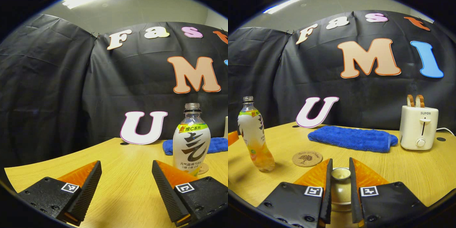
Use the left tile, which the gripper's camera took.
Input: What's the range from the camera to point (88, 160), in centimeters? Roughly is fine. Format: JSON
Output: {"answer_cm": 42}
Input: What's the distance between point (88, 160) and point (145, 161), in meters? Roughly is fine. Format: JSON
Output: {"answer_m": 0.25}
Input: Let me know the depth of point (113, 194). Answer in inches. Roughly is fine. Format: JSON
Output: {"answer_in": 7}
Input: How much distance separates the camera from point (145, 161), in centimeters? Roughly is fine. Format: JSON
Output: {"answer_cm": 37}
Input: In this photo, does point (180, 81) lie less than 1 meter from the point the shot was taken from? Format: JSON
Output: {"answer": true}
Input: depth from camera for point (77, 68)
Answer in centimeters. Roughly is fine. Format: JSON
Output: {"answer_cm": 89}
